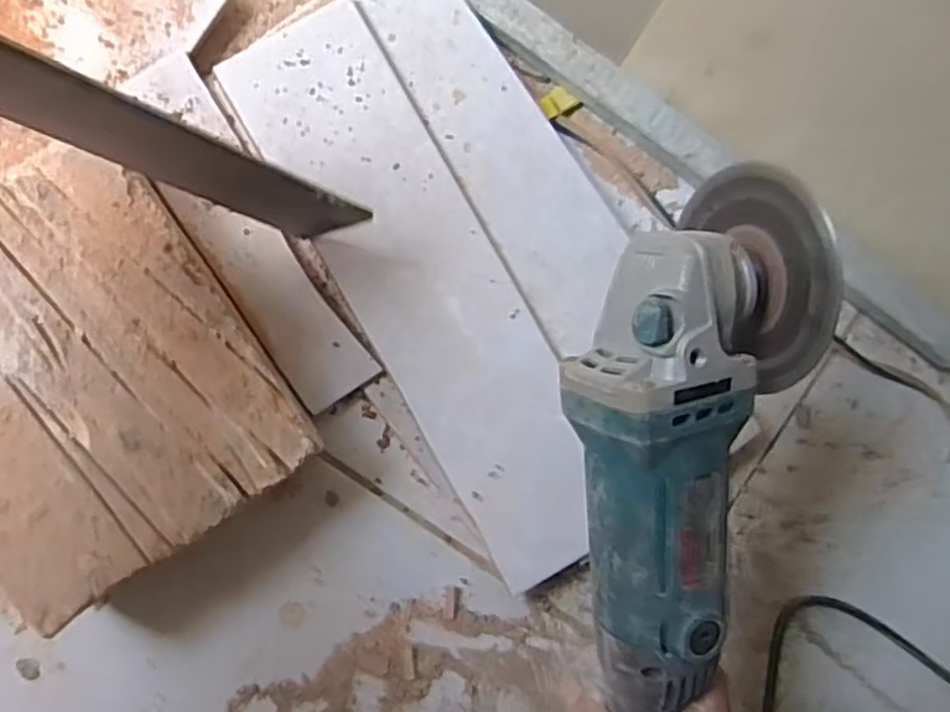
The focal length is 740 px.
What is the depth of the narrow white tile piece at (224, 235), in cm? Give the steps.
Edge pixels: (140, 70), (343, 400)
Real size ≈ 25.8 cm
Apparent size = sqrt((343 - 140)^2 + (400 - 70)^2) = 387 px
Depth = focal length * real size / apparent size = 740 * 25.8 / 387 = 49.3 cm
